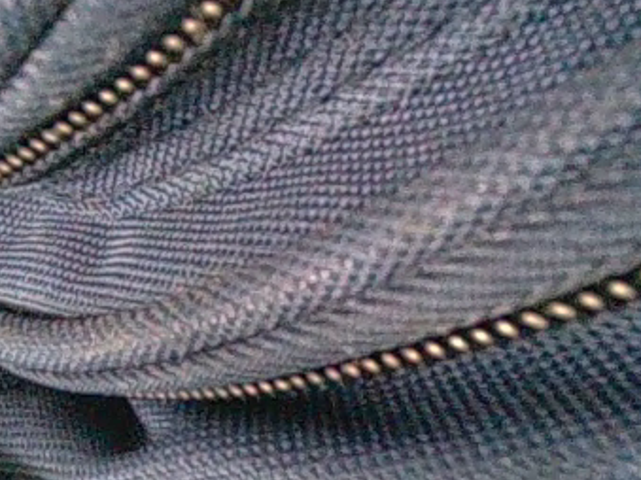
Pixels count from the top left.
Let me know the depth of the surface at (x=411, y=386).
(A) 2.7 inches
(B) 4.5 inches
A
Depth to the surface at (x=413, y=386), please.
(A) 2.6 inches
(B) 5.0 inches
A
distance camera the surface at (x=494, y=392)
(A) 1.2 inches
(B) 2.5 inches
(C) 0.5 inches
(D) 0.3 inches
B
